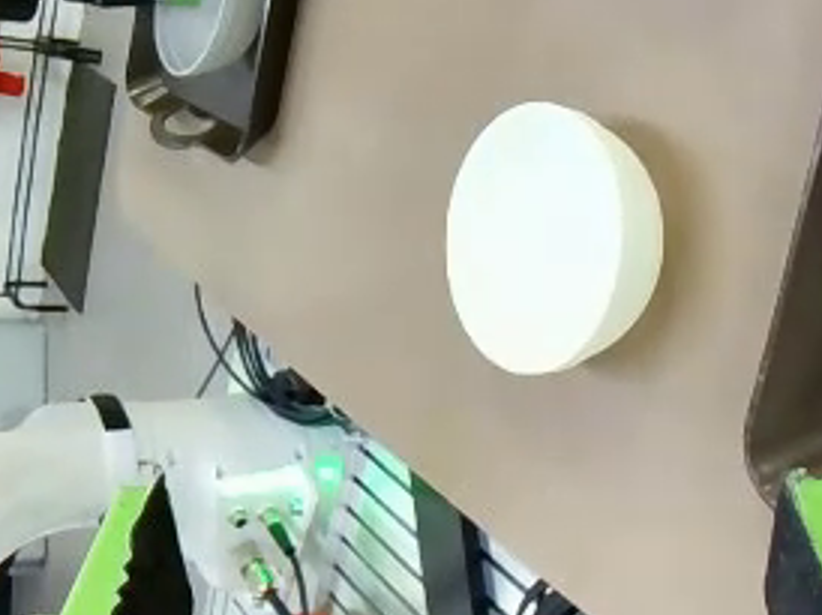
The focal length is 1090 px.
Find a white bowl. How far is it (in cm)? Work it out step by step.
Position in the image: (556, 205)
Opposite edges: (555, 106), (555, 370)
Span in the image = 370 - 106 = 264 px
Real span: about 10.6 cm
Depth = focal length * real span / span in the image = 1090 * 10.6 / 264 = 43.8 cm
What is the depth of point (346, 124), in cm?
67.1
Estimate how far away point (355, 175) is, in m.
0.659
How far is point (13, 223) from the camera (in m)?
3.980
